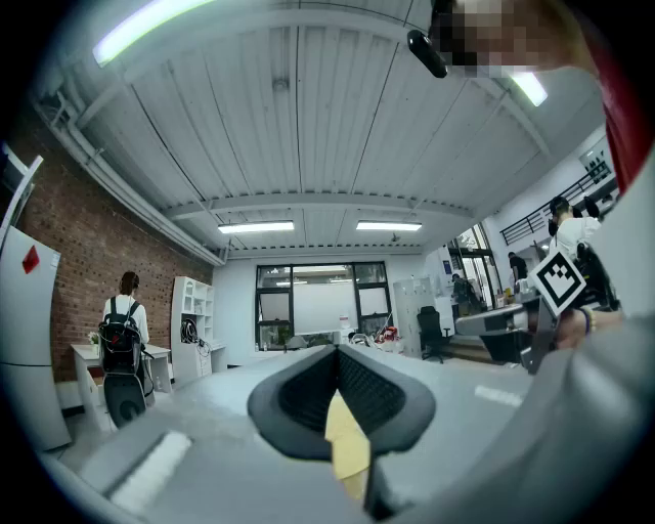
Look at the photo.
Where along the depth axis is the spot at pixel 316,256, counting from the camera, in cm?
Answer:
393.7 centimetres
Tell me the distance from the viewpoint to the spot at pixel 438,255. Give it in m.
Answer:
4.215 metres
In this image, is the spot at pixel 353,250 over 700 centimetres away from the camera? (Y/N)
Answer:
N
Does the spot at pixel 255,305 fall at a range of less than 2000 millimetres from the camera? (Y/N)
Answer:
N
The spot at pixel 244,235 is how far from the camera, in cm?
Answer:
293.7 centimetres
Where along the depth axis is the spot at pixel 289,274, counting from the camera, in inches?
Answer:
151.4 inches
